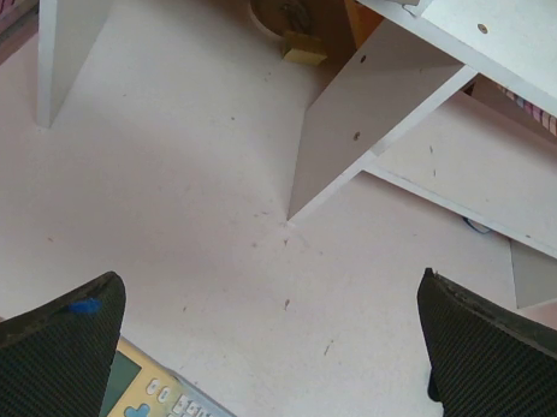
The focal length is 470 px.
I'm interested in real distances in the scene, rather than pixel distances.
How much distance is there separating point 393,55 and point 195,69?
8.71 inches

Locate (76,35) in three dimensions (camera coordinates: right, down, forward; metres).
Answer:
(-0.163, -0.139, 0.382)

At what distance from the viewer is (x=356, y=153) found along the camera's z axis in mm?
387

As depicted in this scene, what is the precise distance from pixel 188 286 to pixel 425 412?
0.262 metres

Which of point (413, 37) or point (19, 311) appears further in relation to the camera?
point (413, 37)

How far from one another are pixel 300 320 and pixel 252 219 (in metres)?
0.107

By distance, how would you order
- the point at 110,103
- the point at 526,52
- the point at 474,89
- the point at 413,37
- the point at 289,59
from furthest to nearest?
the point at 474,89, the point at 289,59, the point at 110,103, the point at 413,37, the point at 526,52

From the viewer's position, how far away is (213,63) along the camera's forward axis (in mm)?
525

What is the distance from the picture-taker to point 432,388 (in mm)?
463

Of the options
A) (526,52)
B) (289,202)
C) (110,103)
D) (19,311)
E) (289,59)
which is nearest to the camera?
(526,52)

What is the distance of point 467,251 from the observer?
0.579m

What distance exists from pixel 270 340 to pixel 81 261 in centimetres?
17.2

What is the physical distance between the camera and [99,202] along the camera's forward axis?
0.398 m

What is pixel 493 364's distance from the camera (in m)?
0.096

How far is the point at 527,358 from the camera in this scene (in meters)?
0.083

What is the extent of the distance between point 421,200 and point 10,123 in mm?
446

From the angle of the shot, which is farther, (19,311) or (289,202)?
(289,202)

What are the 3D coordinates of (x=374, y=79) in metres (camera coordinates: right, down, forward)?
(0.082, -0.109, 0.405)

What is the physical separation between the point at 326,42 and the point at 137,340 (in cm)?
44.6

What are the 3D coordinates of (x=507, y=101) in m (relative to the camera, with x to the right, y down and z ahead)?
(0.361, -0.169, 0.750)

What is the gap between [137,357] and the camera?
34.6 cm

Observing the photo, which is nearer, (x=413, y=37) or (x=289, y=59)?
(x=413, y=37)

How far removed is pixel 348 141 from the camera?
41.0cm
